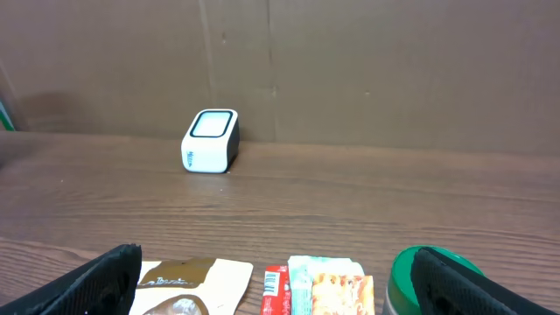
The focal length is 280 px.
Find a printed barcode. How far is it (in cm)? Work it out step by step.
Location: (271, 276)
Opposite edges: (270, 295), (272, 272)
Size in the image = √((272 − 270)² + (295 − 272)²) = 23 px
Physical size ≈ 2.5 cm
Distance = focal length × physical size / size in the image = 280 × 2.5 / 23 = 30.4 cm
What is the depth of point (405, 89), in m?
0.542
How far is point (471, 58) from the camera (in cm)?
49.6
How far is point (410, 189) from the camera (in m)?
0.451
